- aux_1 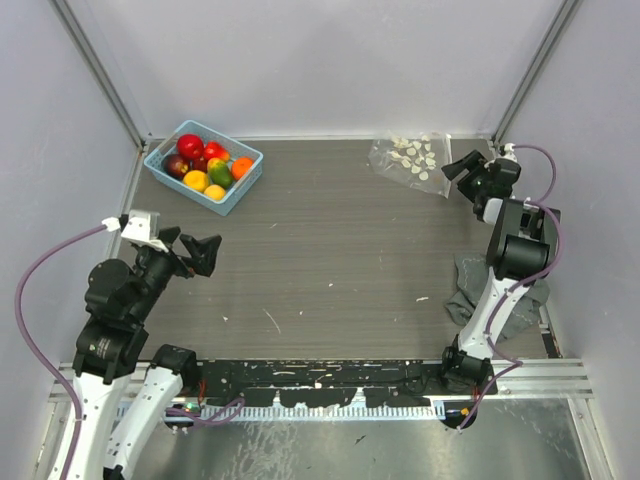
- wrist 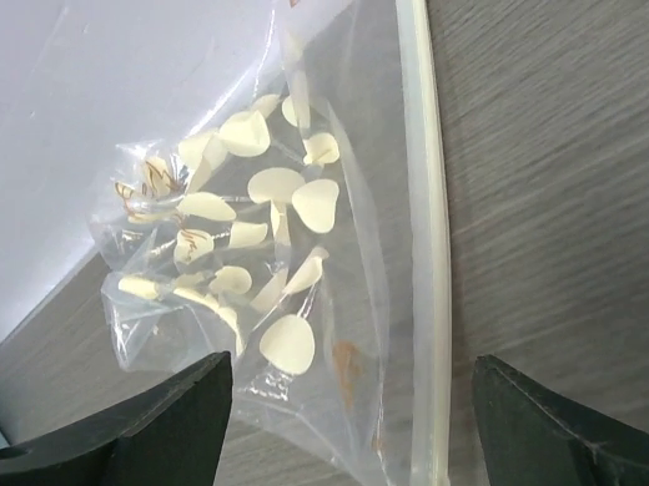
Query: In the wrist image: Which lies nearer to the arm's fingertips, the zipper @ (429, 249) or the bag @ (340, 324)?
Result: zipper
